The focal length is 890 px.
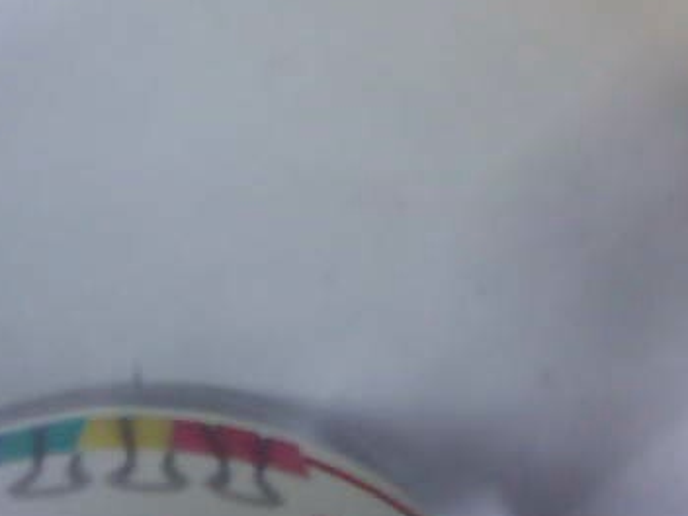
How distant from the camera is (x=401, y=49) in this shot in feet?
0.33

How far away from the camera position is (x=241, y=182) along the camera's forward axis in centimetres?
10.1

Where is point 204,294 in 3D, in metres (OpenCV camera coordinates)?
(-0.016, 0.004, 0.103)

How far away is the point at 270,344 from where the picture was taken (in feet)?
0.35

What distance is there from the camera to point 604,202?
109mm

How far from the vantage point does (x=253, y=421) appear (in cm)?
10.7

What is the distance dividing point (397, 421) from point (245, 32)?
50 millimetres

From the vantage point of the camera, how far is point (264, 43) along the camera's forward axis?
0.10m

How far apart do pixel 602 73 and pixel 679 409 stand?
0.04 metres

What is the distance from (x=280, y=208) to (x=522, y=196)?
0.03 metres

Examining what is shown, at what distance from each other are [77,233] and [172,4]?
28 mm

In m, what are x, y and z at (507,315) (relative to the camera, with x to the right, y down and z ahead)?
(0.020, 0.007, 0.110)

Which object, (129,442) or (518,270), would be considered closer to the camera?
(129,442)

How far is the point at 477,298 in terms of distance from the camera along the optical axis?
0.357 ft

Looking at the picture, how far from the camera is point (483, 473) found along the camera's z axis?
0.11 metres

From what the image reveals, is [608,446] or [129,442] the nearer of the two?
[129,442]

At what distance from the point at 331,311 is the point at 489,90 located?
3.2 centimetres

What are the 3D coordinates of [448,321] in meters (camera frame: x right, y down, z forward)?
(0.013, 0.008, 0.109)

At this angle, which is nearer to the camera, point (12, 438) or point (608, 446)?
point (12, 438)

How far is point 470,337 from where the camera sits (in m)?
0.11
